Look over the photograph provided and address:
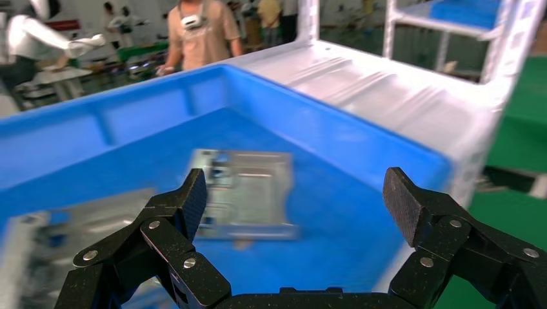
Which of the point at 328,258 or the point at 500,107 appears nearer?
the point at 328,258

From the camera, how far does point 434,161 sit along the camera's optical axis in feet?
0.907

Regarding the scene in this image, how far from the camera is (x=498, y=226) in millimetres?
604

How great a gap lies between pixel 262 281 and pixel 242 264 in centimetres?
2.5

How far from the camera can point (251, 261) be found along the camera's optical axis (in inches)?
10.43

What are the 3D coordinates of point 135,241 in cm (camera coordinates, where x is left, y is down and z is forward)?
(5.2, 3.1, 10.5)

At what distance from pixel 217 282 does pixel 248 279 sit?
18.5 centimetres

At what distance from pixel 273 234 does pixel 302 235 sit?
0.100 feet

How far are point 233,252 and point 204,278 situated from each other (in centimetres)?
19.9

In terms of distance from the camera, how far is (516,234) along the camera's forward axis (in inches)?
22.94

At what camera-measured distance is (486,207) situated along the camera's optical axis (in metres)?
0.654

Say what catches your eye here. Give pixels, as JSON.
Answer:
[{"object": "bin floor", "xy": [316, 196]}]

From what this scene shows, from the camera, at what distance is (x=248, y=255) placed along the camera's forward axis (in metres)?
0.270

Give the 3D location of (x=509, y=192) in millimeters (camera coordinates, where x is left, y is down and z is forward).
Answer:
(-585, 85, 690)

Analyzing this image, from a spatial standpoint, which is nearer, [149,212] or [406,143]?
[149,212]

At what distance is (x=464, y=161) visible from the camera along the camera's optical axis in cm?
36.4

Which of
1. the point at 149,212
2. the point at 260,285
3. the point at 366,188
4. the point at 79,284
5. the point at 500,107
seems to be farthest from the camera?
the point at 500,107

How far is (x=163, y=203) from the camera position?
0.122 meters
